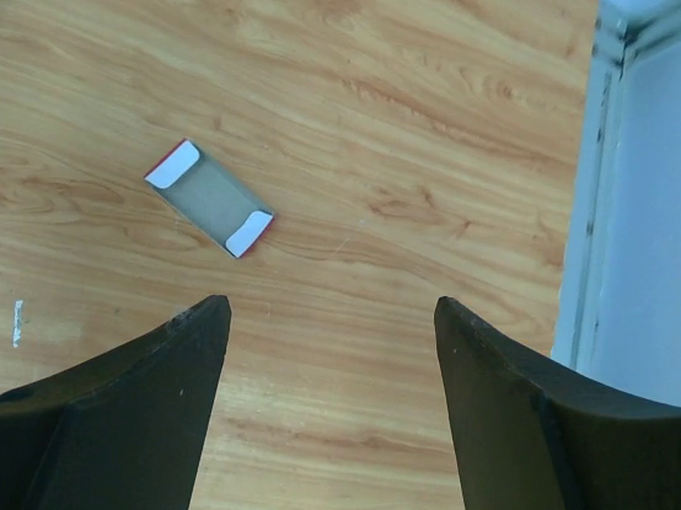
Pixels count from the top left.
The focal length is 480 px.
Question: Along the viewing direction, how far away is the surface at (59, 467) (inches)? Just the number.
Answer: 2.5

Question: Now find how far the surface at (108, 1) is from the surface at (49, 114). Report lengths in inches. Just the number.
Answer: 3.2

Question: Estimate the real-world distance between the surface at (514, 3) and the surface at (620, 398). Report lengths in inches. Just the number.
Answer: 16.9

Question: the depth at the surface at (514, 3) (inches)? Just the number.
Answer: 16.1

